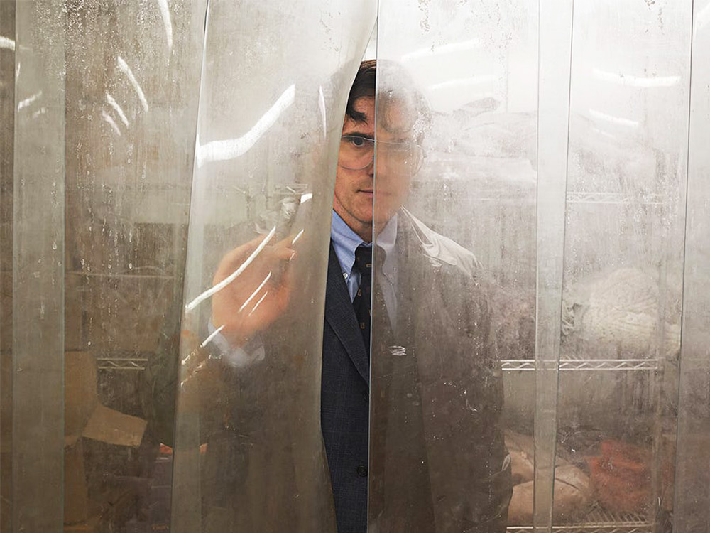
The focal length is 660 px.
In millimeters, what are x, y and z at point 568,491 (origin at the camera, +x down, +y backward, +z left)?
(389, -1146, -369)

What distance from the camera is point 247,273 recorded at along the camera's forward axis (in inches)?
42.7

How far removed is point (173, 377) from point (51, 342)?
0.67 feet

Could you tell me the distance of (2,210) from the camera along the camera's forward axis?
1071 mm

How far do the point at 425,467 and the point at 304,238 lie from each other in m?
0.43

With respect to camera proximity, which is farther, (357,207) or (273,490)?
(357,207)

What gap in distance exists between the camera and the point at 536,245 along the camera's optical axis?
1122 millimetres

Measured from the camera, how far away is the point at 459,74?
1.10 metres

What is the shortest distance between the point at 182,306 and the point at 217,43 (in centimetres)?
43

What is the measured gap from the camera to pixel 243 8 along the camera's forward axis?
1074 mm

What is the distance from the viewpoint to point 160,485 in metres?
1.10

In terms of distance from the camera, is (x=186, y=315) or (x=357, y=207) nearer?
(x=186, y=315)

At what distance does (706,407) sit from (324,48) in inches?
35.3

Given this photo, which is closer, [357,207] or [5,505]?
[5,505]

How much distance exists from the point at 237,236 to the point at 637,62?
74 cm

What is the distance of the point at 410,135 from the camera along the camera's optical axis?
1.09 meters

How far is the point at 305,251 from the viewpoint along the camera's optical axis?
1.08m

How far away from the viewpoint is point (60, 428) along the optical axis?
1.09m

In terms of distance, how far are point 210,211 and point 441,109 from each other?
0.42 m

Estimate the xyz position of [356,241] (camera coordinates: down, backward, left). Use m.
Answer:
(-0.05, -1.34, 0.00)

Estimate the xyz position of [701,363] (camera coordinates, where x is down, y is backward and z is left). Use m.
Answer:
(0.17, -1.16, -0.61)
